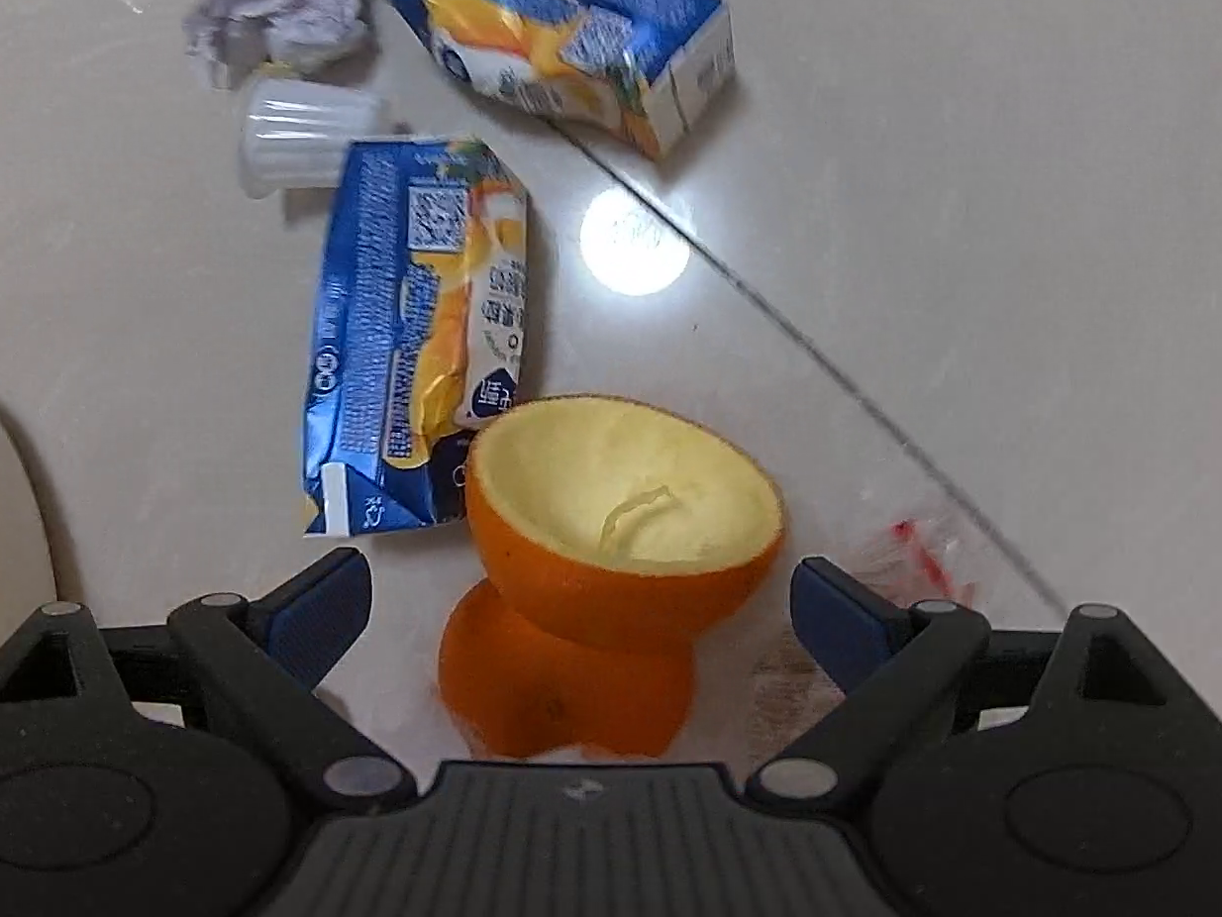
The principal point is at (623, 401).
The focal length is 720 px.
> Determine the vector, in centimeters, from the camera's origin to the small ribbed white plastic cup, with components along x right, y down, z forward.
(-9.3, -7.7, 20.5)
